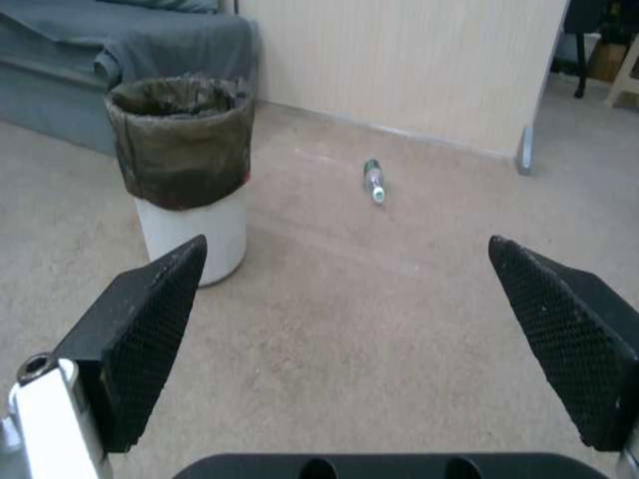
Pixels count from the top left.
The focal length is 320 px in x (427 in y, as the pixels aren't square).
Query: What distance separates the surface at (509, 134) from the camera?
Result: 1.327 m
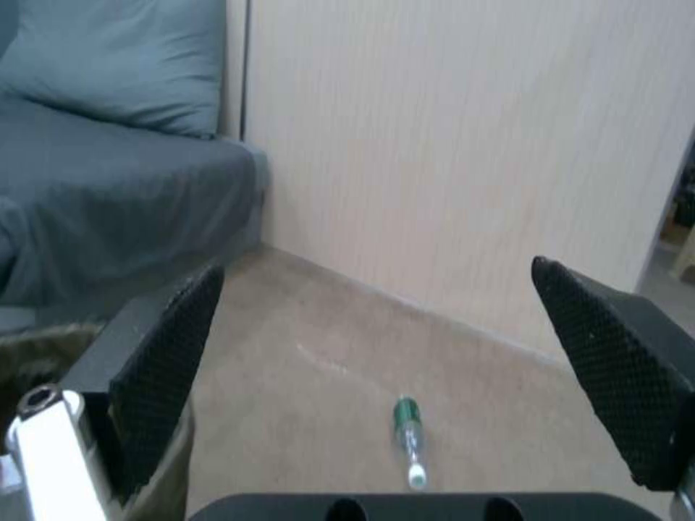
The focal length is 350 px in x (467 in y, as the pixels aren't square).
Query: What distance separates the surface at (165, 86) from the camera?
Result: 1.126 m
